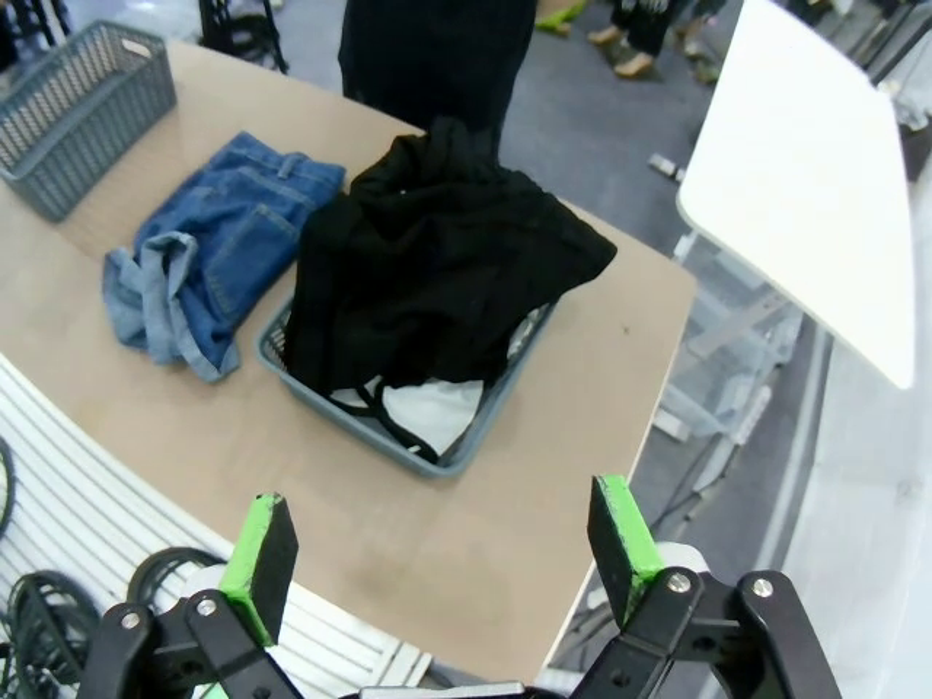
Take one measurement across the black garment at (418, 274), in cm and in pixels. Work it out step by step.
Physical span ≈ 22.8 cm
Opposite edges: (338, 196), (506, 361)
Span in the image = √((506 - 338)² + (361 - 196)²) = 235 px
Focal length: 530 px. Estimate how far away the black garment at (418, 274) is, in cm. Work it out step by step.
Depth = focal length · physical span / span in the image = 530 · 22.8 / 235 = 51.4 cm
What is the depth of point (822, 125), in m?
0.967
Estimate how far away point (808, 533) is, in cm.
140.3
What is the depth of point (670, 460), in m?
1.615
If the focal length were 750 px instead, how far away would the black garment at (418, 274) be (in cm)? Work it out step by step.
Depth = focal length · physical span / span in the image = 750 · 22.8 / 235 = 72.8 cm
